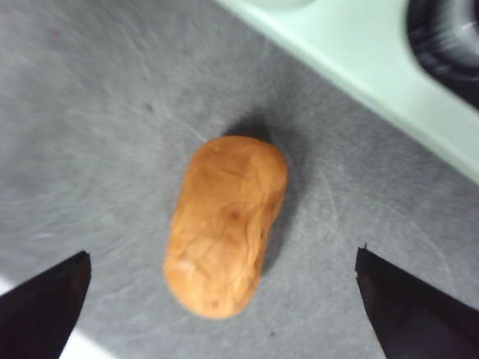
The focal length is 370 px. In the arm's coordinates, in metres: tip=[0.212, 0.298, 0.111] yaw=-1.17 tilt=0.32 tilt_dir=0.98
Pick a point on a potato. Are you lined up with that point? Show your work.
Potato: pixel (226, 225)
Spot straight below the gripper: (240, 231)
Offset right in the picture ≈ -0.007 m
Offset up in the picture ≈ 0.002 m
Picture right, in the arm's axes = (cos(yaw), sin(yaw)) = (cos(-1.17), sin(-1.17)) = (0.390, -0.921)
Picture up, in the arm's axes = (-sin(yaw), cos(yaw)) = (0.921, 0.390)
Move = offset right × picture right + offset up × picture up = -0.007 × (0.390, -0.921) + 0.002 × (0.921, 0.390) = (-0.001, 0.007) m
Target = tip + move = (0.212, 0.298) + (-0.001, 0.007) = (0.211, 0.305) m
Length of the move = √((-0.001)² + 0.007²) = 0.007 m
Lined up (within 0.02 m)? 0.007 < 0.02, so yes
